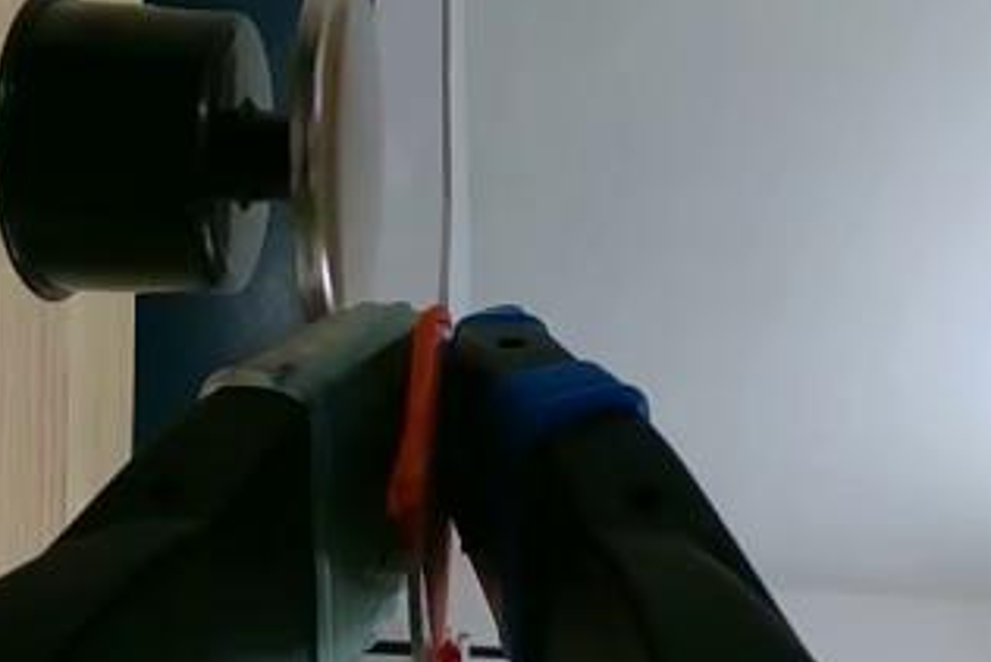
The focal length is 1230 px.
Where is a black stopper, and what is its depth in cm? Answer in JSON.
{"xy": [142, 149], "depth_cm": 14.0}
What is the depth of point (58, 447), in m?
0.451
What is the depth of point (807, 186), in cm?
140.7
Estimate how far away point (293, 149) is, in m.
0.138
